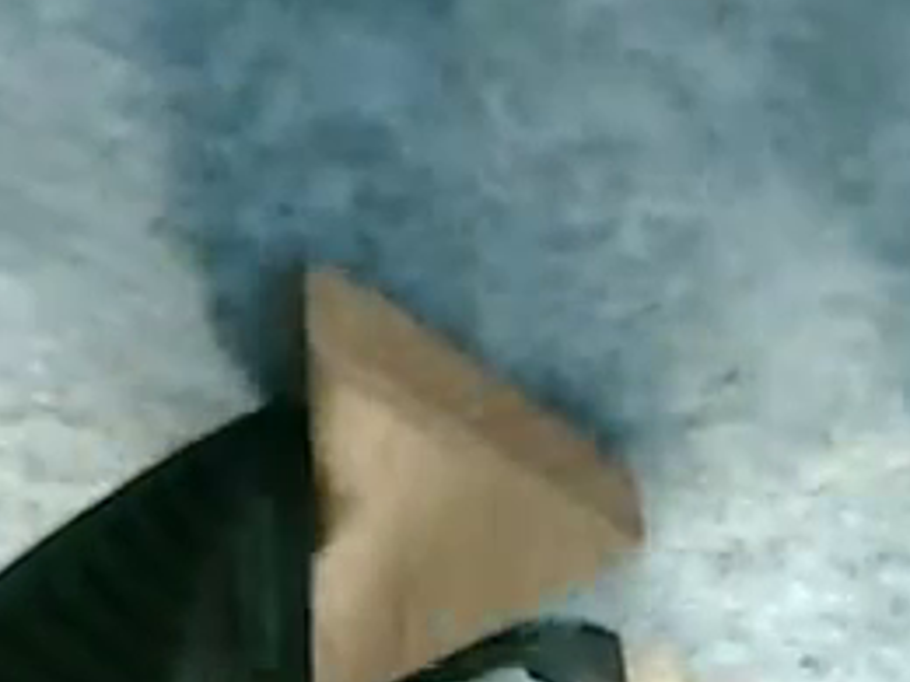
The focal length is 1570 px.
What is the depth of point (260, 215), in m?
0.101
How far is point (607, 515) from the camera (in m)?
0.118
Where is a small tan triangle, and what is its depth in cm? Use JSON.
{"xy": [477, 508], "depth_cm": 11.5}
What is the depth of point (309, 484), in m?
0.114
